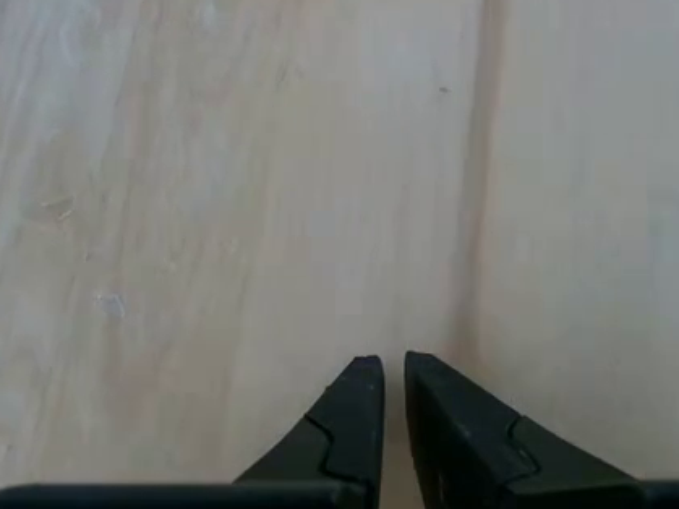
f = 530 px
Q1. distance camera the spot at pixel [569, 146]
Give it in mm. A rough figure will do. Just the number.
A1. 114

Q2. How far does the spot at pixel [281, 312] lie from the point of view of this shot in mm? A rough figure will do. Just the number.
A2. 116

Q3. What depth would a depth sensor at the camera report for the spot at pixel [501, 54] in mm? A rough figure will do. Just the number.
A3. 122

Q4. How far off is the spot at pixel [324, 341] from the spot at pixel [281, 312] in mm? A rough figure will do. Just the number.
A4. 12

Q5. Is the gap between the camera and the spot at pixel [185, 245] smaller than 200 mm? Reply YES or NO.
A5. YES

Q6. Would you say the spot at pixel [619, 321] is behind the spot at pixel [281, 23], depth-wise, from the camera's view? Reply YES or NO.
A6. NO

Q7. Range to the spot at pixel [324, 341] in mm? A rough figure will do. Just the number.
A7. 112

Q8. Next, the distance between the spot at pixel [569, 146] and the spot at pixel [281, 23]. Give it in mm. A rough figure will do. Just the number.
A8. 77

